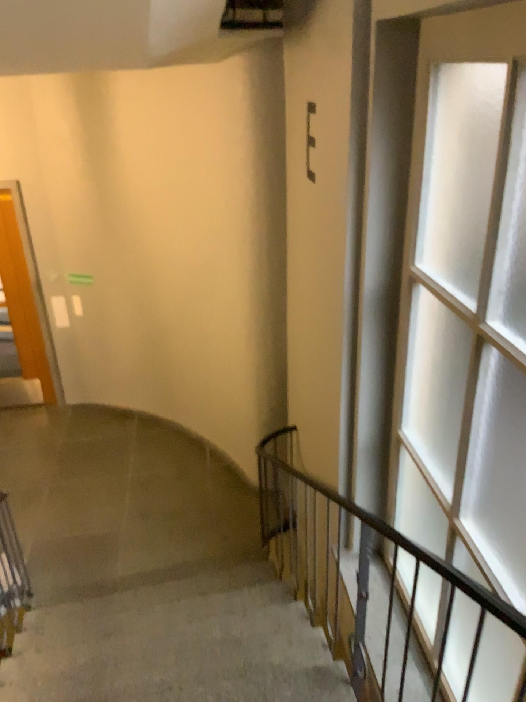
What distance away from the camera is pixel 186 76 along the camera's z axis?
4.24 metres

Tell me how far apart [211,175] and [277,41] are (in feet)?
3.66

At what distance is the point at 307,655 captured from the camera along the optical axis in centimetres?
273

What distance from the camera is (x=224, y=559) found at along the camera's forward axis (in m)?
4.18

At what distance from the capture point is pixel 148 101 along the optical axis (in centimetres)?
470

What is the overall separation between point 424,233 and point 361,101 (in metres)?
0.62

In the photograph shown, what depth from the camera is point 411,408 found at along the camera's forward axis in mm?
2771

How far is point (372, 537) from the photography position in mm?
2170

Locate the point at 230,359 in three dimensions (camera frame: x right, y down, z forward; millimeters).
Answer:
(-265, 133, 4922)

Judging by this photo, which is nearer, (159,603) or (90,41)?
(90,41)

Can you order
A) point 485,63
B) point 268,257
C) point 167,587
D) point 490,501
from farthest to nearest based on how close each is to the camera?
point 268,257, point 167,587, point 490,501, point 485,63

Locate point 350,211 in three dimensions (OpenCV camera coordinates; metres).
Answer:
(0.39, -0.59, 2.62)

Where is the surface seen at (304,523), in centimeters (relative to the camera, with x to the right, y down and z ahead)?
(21, 90, 293)

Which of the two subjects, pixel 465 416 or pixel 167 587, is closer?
pixel 465 416

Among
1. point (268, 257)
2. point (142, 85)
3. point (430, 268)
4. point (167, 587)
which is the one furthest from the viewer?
point (142, 85)

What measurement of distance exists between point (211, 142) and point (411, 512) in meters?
2.88

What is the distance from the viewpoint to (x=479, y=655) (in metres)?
2.00

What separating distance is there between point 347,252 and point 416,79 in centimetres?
76

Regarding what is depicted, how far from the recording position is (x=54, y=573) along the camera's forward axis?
4.27 metres

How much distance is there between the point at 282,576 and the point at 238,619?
606 millimetres

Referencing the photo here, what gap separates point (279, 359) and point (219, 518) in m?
1.44

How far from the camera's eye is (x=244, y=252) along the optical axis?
431 centimetres

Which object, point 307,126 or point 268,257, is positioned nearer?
point 307,126
